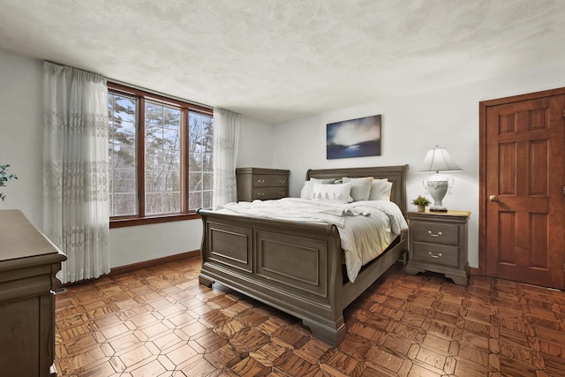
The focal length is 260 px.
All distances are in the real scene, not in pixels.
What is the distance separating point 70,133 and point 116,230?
124 centimetres

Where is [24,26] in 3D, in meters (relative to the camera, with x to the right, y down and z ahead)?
(-2.11, -1.32, 2.13)

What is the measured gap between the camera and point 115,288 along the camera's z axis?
2844 millimetres

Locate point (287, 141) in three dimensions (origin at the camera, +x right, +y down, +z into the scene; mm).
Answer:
(98, -942, 5238)

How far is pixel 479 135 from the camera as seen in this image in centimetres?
319

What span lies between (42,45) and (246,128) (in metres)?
3.00

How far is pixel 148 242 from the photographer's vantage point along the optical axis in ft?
11.8

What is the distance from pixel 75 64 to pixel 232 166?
2411 mm

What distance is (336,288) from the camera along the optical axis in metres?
1.88

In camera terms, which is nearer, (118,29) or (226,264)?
(118,29)

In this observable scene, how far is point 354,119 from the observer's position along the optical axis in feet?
14.0

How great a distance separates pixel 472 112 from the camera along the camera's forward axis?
3254 millimetres

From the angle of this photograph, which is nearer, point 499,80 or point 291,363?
point 291,363

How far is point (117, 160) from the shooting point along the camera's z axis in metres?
3.39

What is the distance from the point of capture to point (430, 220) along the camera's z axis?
3100 mm

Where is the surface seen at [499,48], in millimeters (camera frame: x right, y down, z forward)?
(2037, -1319, 2445)

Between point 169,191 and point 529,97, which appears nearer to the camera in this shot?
point 529,97

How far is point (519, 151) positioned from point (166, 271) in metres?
4.48

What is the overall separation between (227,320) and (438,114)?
3.57 meters

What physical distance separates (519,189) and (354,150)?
2.09 metres

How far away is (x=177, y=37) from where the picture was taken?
2.28 metres

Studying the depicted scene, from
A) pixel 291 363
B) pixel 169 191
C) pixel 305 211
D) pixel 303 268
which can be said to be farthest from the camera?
pixel 169 191

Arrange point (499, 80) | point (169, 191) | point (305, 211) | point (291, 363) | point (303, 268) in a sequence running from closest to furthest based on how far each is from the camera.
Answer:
point (291, 363) < point (303, 268) < point (305, 211) < point (499, 80) < point (169, 191)
